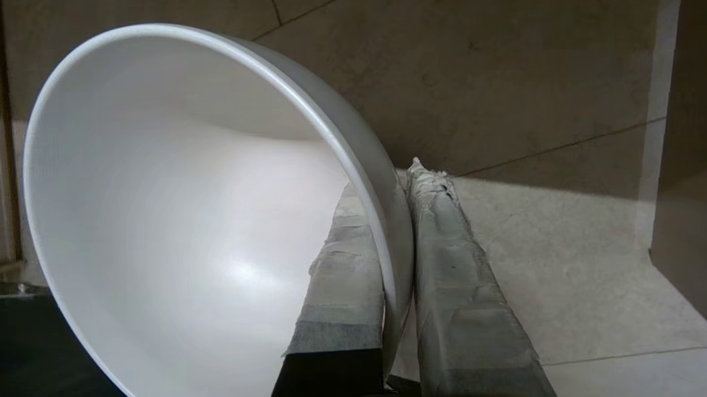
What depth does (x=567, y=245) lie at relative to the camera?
2.172 feet

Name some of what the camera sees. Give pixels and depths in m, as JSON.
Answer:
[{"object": "bowl", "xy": [183, 231], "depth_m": 0.161}]

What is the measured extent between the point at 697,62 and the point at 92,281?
59.4 centimetres

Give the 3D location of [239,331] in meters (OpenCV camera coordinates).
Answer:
(-0.042, 0.049, 0.158)

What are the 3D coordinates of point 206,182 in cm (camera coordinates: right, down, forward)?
(-5.5, -0.6, 16.1)

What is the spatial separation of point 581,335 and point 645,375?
0.11 metres

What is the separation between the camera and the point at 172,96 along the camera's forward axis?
13.9 cm

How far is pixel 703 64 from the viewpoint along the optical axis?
450mm

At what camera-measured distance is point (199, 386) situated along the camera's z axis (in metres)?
0.14

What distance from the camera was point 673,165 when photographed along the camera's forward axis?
0.52 m

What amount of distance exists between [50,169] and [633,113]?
68.8 cm

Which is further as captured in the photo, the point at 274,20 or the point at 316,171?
the point at 274,20

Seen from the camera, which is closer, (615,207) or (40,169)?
(40,169)

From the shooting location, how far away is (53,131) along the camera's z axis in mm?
126

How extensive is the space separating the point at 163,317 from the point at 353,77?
0.64 metres

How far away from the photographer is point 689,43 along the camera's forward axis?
0.49 metres

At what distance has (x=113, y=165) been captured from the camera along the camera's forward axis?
0.14 meters
